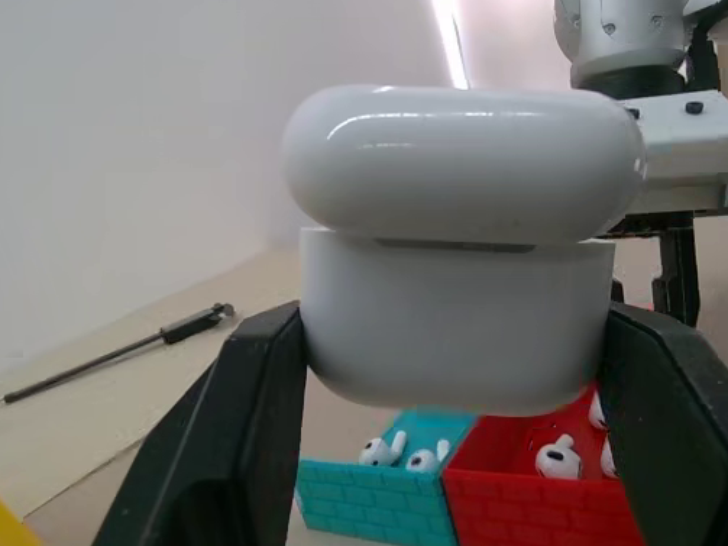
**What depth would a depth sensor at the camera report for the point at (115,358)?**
Approx. 56.7cm.

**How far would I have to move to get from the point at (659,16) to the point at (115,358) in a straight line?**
Approx. 53.3cm.

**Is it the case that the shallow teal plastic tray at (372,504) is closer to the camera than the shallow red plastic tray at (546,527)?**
Nope.

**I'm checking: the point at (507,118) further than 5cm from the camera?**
Yep.

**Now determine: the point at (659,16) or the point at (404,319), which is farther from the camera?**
The point at (659,16).

